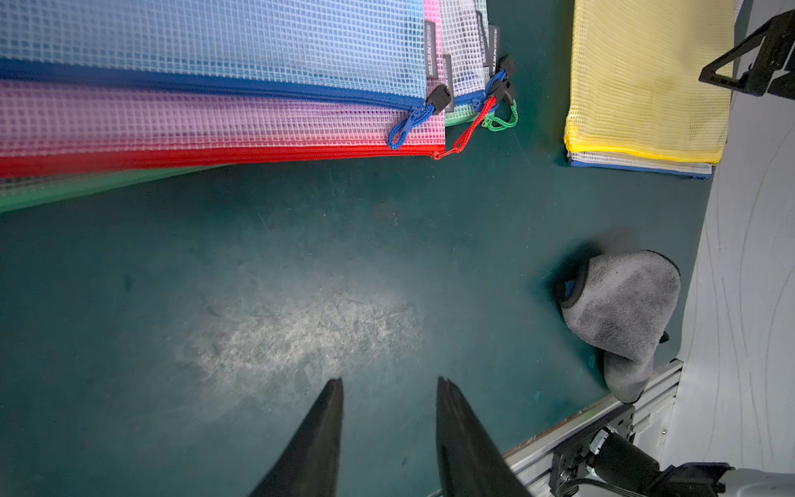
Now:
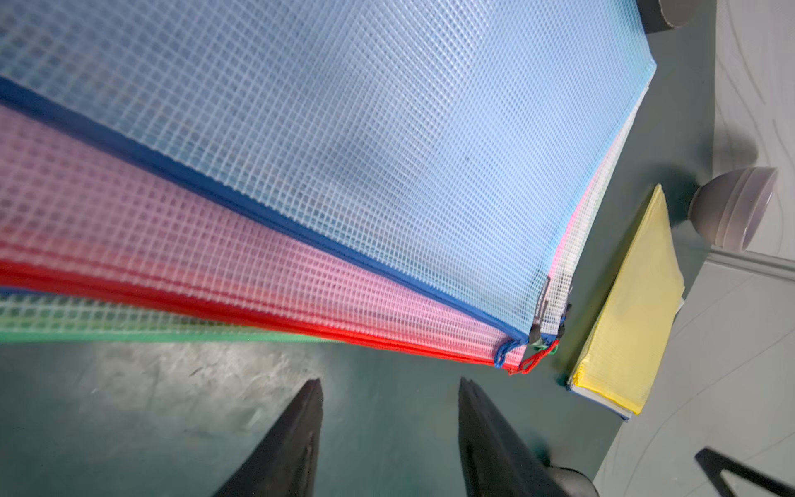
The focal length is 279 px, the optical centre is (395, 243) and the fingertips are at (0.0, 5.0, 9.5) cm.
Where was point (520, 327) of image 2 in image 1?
[408, 93]
